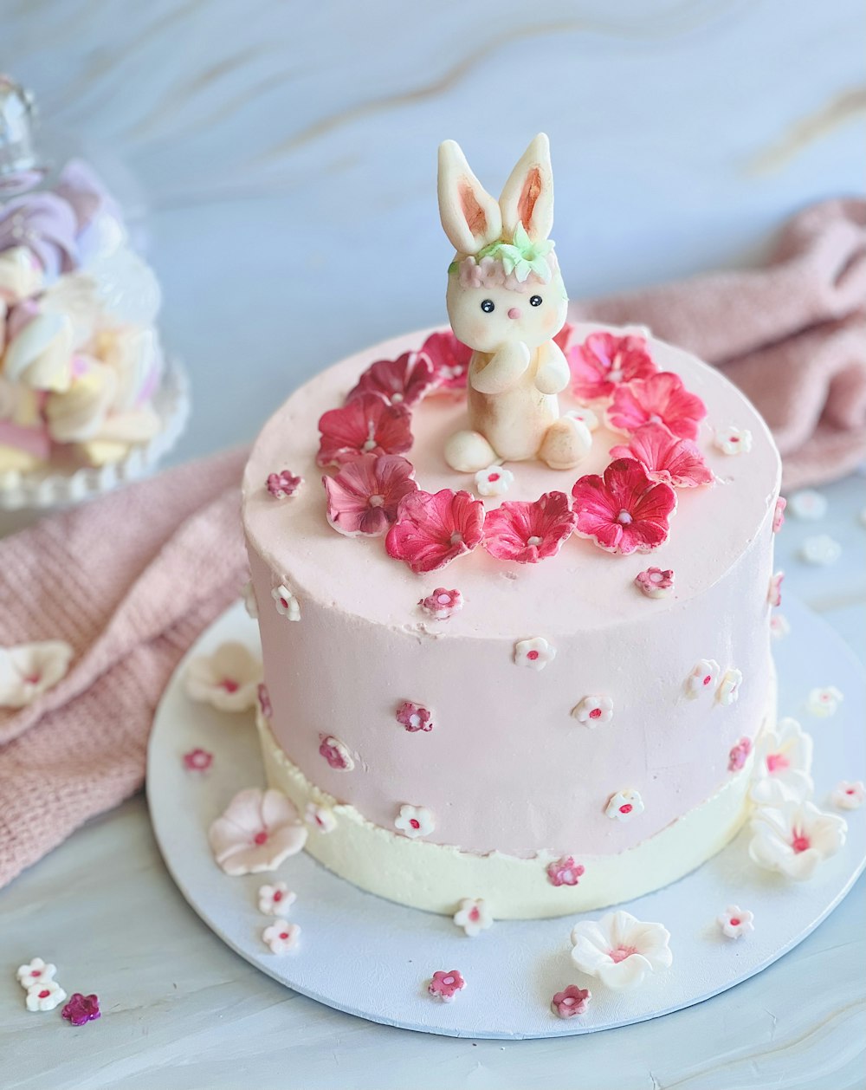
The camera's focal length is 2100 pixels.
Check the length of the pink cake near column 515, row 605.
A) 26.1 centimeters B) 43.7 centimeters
A) 26.1 centimeters
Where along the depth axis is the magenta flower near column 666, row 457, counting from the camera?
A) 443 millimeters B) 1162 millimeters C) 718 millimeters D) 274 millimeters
C) 718 millimeters
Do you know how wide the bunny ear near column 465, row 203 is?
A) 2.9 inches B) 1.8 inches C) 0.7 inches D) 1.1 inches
C) 0.7 inches
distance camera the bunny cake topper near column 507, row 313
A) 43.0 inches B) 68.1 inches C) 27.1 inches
C) 27.1 inches
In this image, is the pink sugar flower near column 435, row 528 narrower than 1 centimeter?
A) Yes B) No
B) No
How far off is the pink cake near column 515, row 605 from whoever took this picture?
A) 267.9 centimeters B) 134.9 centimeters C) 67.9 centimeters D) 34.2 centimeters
C) 67.9 centimeters
